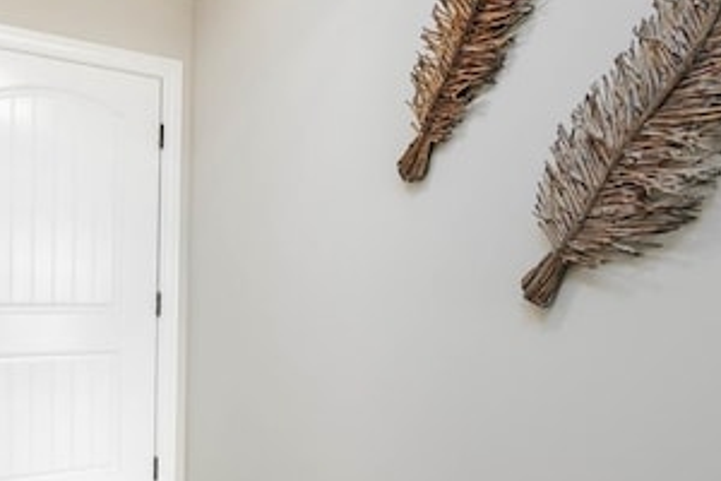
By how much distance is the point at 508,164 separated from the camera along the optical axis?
114cm

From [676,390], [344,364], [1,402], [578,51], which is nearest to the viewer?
[676,390]

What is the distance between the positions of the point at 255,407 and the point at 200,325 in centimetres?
55

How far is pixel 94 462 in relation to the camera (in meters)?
2.01

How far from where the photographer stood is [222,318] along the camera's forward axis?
2.04 metres

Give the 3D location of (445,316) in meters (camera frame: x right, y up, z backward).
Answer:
(0.16, -0.17, -1.21)

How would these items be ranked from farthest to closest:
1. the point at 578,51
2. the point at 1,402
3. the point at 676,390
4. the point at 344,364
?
the point at 1,402 > the point at 344,364 > the point at 578,51 > the point at 676,390

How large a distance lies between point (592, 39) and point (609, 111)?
0.14 meters

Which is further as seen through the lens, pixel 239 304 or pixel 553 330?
pixel 239 304

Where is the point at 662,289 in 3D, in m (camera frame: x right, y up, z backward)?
(0.43, -0.08, -0.92)

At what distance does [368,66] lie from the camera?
4.82ft

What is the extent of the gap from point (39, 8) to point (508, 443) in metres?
2.24

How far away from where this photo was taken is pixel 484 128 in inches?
46.8

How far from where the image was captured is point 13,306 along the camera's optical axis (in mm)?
1846

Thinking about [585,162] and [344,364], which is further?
[344,364]

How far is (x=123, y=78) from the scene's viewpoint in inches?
85.8

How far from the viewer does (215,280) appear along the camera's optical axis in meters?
2.10

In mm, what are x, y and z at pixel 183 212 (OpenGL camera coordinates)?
(-829, 119, -2318)

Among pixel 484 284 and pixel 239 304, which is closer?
pixel 484 284

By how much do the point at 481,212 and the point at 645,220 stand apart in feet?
1.01

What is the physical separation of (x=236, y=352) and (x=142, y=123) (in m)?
1.09

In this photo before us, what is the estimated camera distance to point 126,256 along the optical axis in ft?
7.03

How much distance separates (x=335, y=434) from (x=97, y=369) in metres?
1.21
